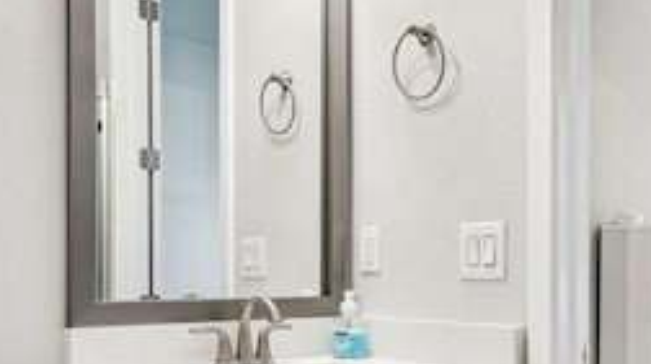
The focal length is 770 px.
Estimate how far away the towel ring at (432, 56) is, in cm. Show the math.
Opposite edges: (419, 23), (419, 105)
Real size ≈ 18.4 cm
Apparent size = 105 - 23 = 82 px
Depth = focal length × real size / apparent size = 770 × 18.4 / 82 = 172.8 cm
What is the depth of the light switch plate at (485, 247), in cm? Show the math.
Opposite edges: (483, 221), (483, 280)
Real size ≈ 12.5 cm
Apparent size = 280 - 221 = 59 px
Depth = focal length × real size / apparent size = 770 × 12.5 / 59 = 163.1 cm
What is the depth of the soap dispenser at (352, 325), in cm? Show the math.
Opposite edges: (351, 289), (350, 359)
Real size ≈ 16.8 cm
Apparent size = √((351 - 350)² + (359 - 289)²) = 70 px
Depth = focal length × real size / apparent size = 770 × 16.8 / 70 = 184.8 cm
